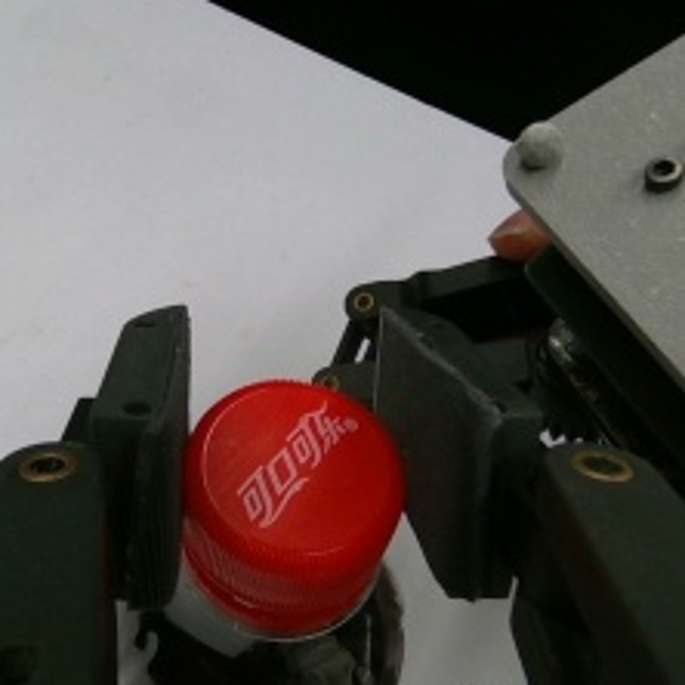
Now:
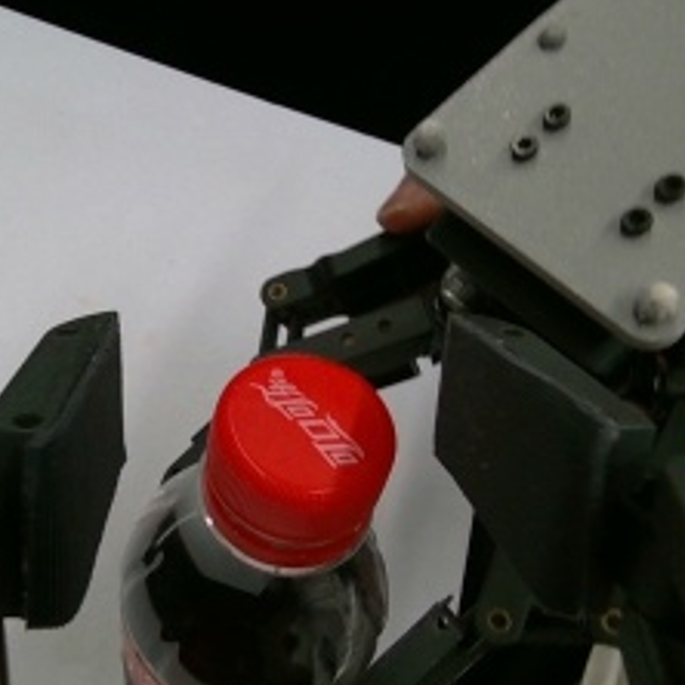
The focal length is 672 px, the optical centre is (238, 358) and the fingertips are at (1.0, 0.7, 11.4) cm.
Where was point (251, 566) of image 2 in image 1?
[230, 627]
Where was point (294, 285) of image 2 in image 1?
[383, 298]
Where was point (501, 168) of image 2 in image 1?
[626, 196]
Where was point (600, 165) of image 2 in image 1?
out of view
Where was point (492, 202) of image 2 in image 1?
[602, 239]
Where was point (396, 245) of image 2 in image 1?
[508, 273]
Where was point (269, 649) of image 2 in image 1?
out of view
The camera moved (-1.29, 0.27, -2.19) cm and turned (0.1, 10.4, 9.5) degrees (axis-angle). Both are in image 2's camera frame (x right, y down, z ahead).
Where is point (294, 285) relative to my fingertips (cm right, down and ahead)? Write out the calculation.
Match in image 1: (383, 298)
Lens distortion: small
Corrected for the turn = (383, 298) rotated by (-0.1, -10.4, -9.5) degrees = (248, 288)
Parallax in x = 248 - 294 = -46 px
Pixels from centre = 248 - 238 = 10 px
Depth = (focal length * move right - pixels from centre * move ahead) / parallax = (672 * (-1.29) - 10 * (-2.19)) / (-46) = (-866.88 - (-21.9)) / (-46) = -844.98 / (-46) = 18.4 cm
Right of the camera = (x - centre x) * depth / focal length = (294 - 238) * 18.4 / 672 = 1.5 cm
Down from the camera = (y - centre y) * depth / focal length = (285 - 358) * 18.4 / 672 = -2.0 cm
From the fingertips = (right, down, depth) - fingertips = (1.5, -2.0, 18.4) - (1.0, 0.7, 11.4) = (0.5, -2.7, 7.0) cm
Is that point where the fingertips would close? no
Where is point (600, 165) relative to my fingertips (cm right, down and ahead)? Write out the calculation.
Match in image 1: out of view, so can't triangulate
Depth: about 11.4 cm
Right of the camera = (x - centre x) * depth / focal length = (600 - 238) * 11.4 / 672 = 6.1 cm
Down from the camera = (y - centre y) * depth / focal length = (165 - 358) * 11.4 / 672 = -3.3 cm
From the fingertips = (right, down, depth) - fingertips = (6.1, -3.3, 11.4) - (1.0, 0.7, 11.4) = (5.1, -4.0, 0.0) cm
Is that point where the fingertips would close? no
